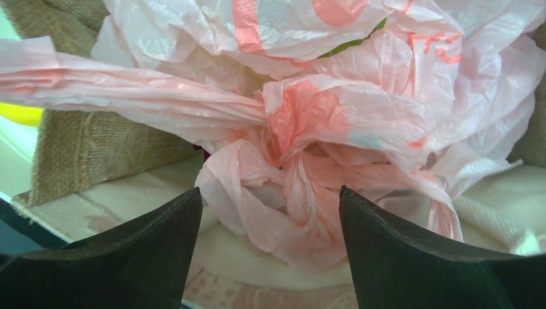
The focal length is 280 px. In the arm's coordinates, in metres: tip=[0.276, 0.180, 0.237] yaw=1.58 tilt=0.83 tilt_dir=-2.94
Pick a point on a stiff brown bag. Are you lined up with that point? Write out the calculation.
Stiff brown bag: pixel (97, 147)
Spot straight below the gripper: (277, 185)
Offset right in the picture ~ -0.113 m
Offset up in the picture ~ 0.024 m
Picture right, in the arm's axes = (cos(yaw), sin(yaw)) = (cos(1.58), sin(1.58)) = (-0.009, 1.000)
Picture up, in the arm's axes = (-sin(yaw), cos(yaw)) = (-1.000, -0.009)
Move = offset right * picture right + offset up * picture up = -0.113 * (-0.009, 1.000) + 0.024 * (-1.000, -0.009) = (-0.023, -0.113) m
Goal = tip + move = (0.276, 0.180) + (-0.023, -0.113) = (0.253, 0.067) m
Length of the move = sqrt((-0.023)**2 + (-0.113)**2) = 0.115 m
Lined up (within 0.02 m)? 0.115 >= 0.02, so no
